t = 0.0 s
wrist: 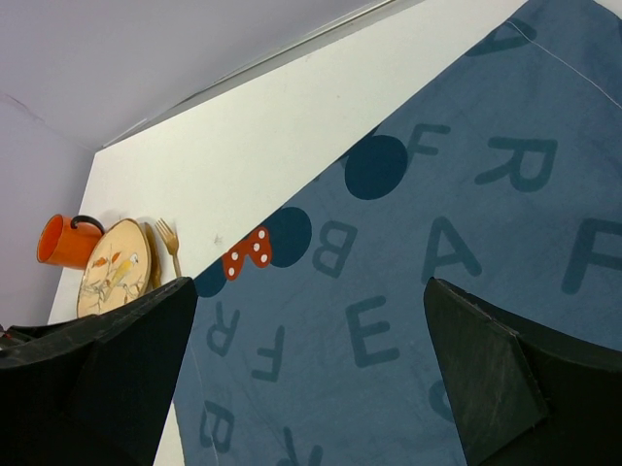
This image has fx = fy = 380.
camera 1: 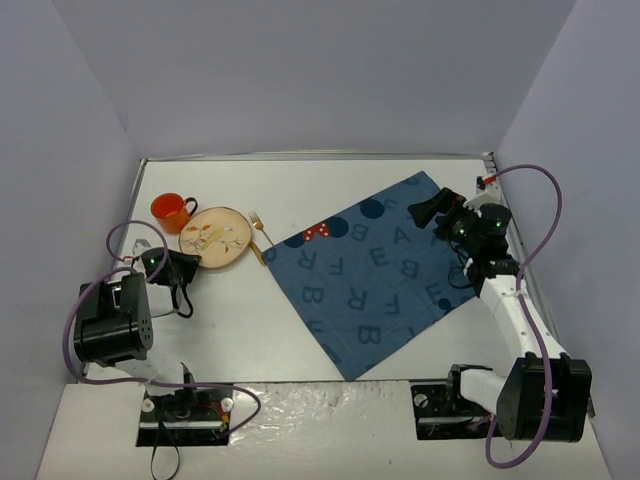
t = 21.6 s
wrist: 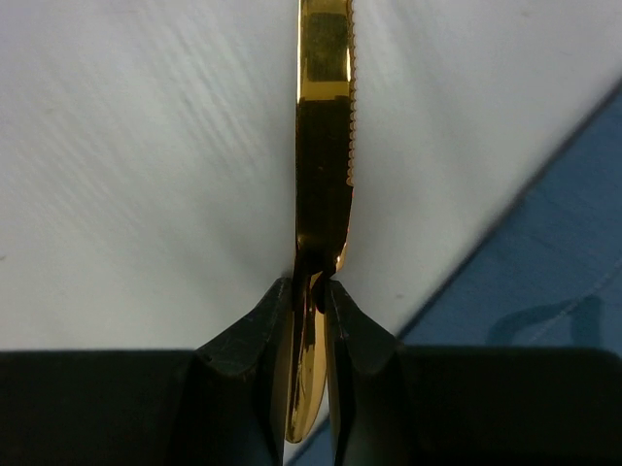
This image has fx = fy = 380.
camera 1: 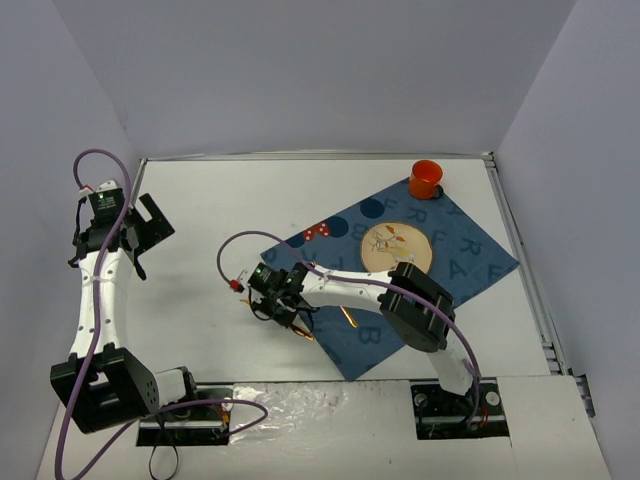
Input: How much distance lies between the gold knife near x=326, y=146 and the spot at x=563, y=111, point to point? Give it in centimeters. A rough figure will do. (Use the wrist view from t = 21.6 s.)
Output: 7 cm.
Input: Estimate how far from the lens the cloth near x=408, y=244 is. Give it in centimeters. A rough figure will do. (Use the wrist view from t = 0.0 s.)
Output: 35 cm.
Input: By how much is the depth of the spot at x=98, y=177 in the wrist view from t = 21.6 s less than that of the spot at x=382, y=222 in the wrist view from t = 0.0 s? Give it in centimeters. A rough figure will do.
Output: 24 cm.
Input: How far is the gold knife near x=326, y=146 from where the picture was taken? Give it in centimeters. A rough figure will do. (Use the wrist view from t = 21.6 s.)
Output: 12 cm.
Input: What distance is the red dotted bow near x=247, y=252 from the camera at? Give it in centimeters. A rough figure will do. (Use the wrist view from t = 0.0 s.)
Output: 47 cm.
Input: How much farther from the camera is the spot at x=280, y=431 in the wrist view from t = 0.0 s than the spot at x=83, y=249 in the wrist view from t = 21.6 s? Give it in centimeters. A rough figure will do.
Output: 22 cm.
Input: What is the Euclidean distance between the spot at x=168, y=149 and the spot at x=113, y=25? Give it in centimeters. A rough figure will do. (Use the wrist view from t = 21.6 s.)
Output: 4 cm.
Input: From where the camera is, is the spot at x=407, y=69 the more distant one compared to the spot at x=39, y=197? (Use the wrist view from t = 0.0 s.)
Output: No.
